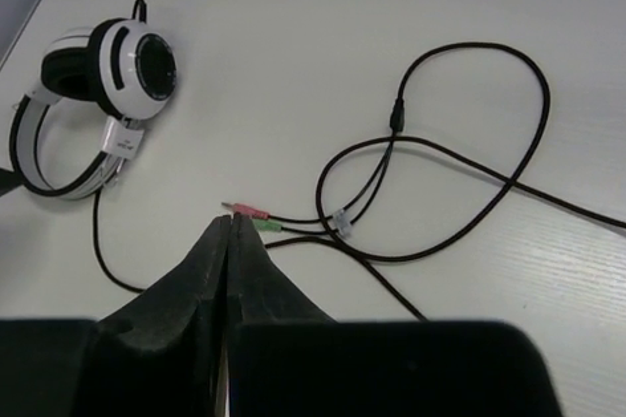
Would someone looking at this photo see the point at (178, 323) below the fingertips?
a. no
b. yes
b.
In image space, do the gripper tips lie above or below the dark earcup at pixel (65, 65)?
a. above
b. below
b.
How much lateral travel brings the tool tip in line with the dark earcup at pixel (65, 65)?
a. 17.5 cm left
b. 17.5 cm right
a.
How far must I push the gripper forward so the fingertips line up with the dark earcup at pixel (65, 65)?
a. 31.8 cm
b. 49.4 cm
a.
